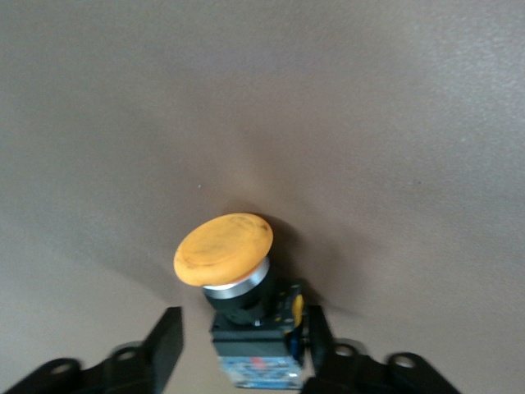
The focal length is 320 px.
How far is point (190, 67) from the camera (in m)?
0.110
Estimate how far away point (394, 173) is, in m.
0.113
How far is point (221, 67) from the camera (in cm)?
10.8
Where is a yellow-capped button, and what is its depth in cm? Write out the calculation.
Location: (219, 254)
Edges: (174, 267), (272, 234)
Apparent span = √((272 − 174)² + (267 − 234)²) = 103 px
Physical span ≈ 3.9 cm
Depth = focal length × physical span ÷ apparent span = 320 × 3.9 ÷ 103 = 12.1 cm
